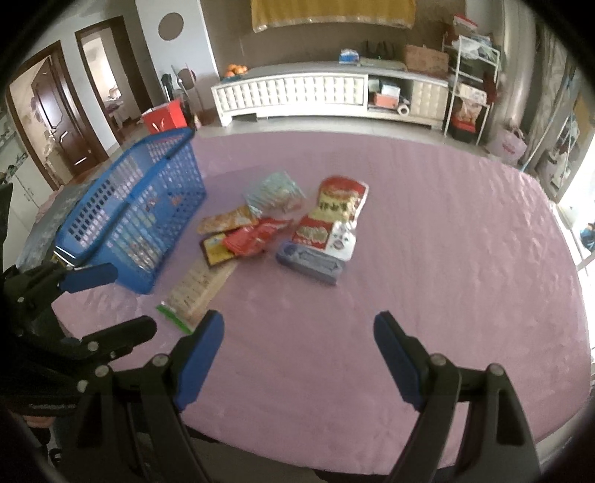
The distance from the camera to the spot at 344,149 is 17 in.
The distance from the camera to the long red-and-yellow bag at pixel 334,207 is 12 in.
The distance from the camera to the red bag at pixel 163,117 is 58 in.
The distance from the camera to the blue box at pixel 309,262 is 10 in.
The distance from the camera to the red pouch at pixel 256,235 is 12 in.
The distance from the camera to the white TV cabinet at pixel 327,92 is 51 in.
